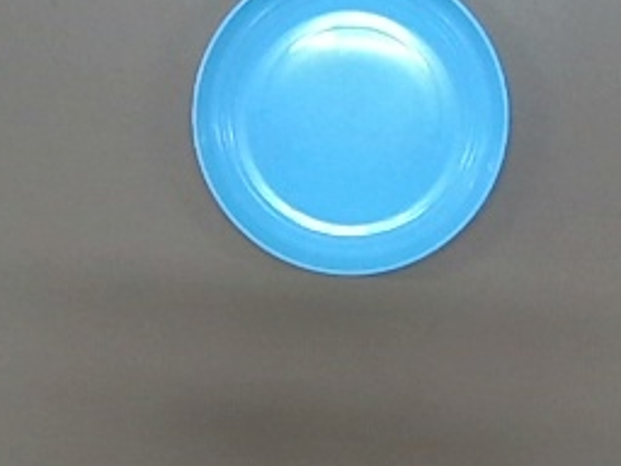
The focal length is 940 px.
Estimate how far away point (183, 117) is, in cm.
61.8
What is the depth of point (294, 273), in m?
0.633
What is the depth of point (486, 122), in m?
0.589
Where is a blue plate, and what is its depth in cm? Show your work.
Pixel: (350, 108)
Opposite edges: (192, 116), (508, 116)
Span in pixels = 508 - 192 = 316 px
Physical span ≈ 19.7 cm
Distance = focal length × physical span / span in pixels = 940 × 19.7 / 316 = 58.6 cm
